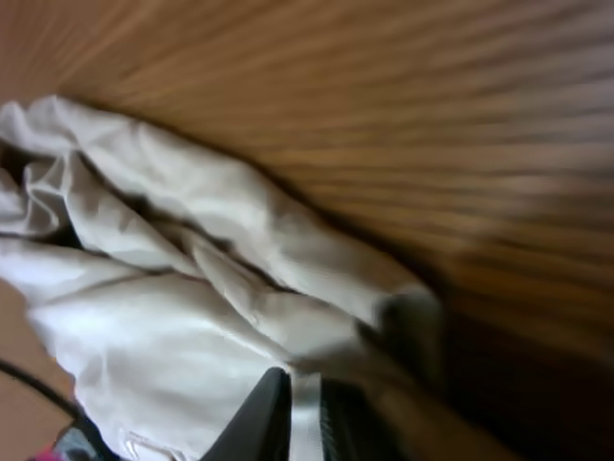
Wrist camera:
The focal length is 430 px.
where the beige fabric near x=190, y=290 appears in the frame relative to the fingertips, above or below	above
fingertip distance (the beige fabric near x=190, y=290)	1.7 in
